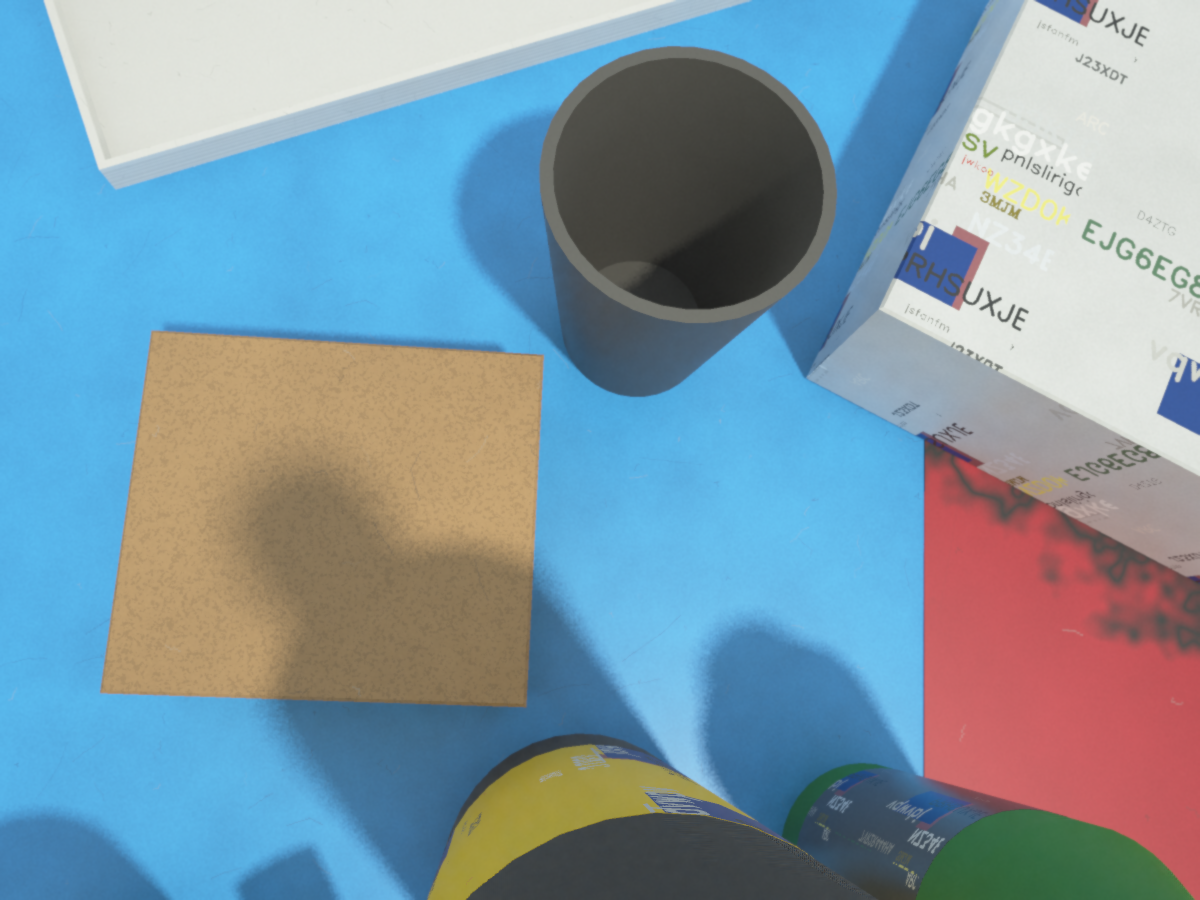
The extra depth of the point at (461, 28) over the box @ (329, 523) is 3.3 inches.
Judging by eye, the cup @ (678, 210) is 10.8 inches from the camera.
The estimated depth of the point at (283, 48) from the camera is 12.2 inches.
The depth offset of the point at (539, 555) relative to the point at (135, 616) is 2.4 inches.
The depth of the point at (310, 335) is 11.6 inches.
In this image, the depth of the point at (135, 60) is roughly 12.0 inches.
